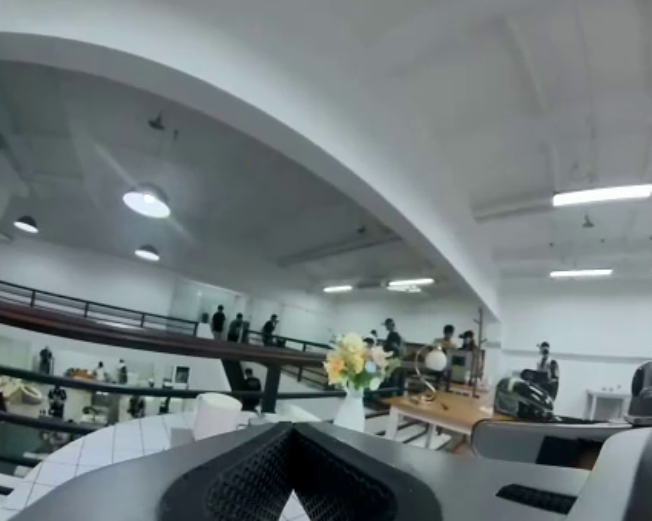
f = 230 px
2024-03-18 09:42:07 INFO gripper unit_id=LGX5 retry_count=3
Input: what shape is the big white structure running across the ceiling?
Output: a curved arch
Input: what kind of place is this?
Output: a large indoor space with an upper level
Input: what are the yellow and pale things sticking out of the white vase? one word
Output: flowers
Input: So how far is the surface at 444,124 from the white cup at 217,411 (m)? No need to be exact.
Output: 3.4
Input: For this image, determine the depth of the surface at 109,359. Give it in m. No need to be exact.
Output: 3.6
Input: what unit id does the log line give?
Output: LGX5
